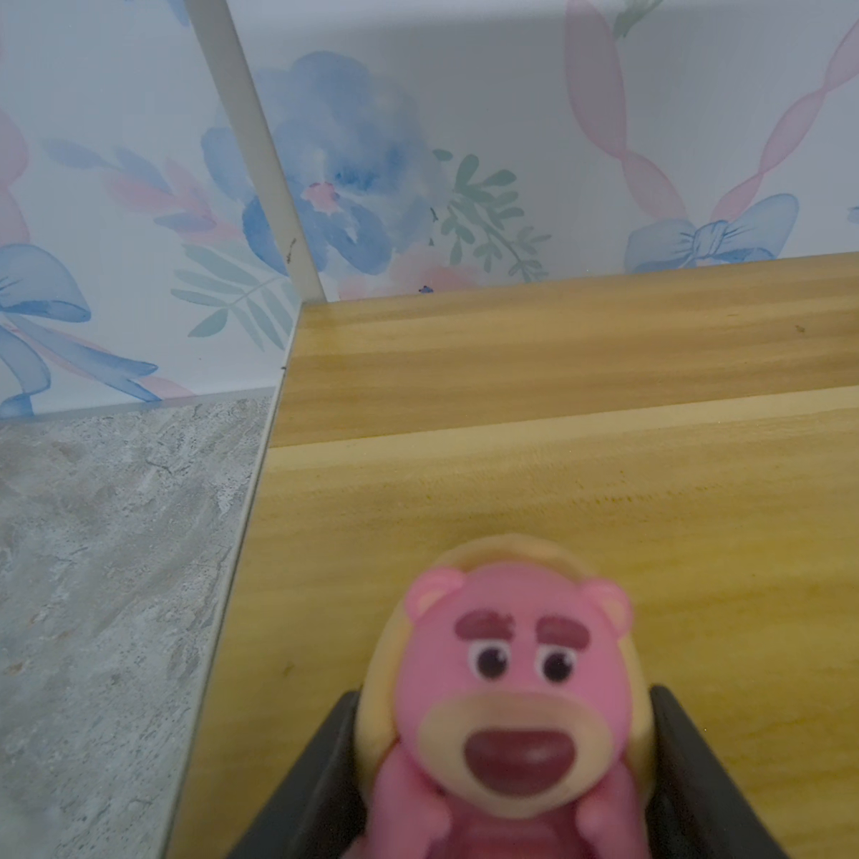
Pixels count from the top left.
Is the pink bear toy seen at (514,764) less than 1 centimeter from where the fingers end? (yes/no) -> no
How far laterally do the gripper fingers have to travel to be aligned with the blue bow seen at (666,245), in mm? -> 138 millimeters to the right
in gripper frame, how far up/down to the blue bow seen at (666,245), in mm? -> 40 millimeters up
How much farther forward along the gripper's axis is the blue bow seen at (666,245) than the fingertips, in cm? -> around 36.2 centimeters
